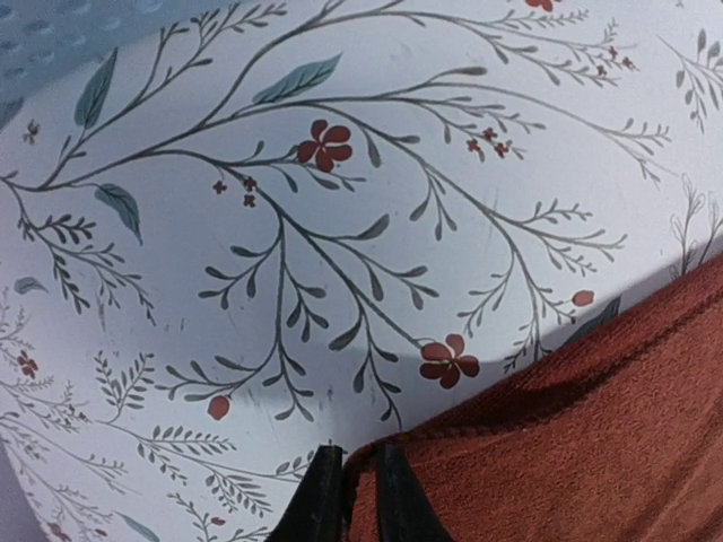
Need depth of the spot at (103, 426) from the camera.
Approximately 128 mm.
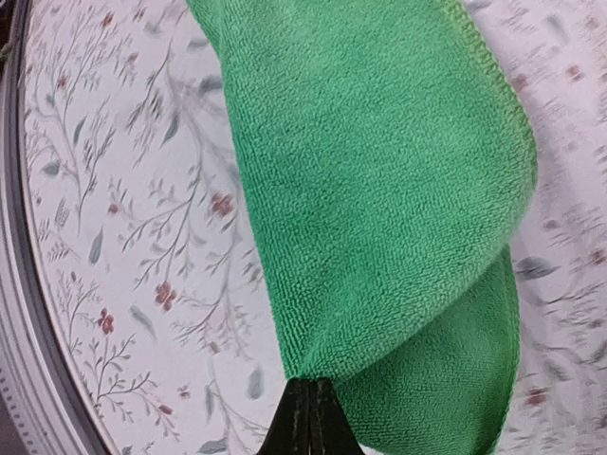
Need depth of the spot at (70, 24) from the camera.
Approximately 248 mm.
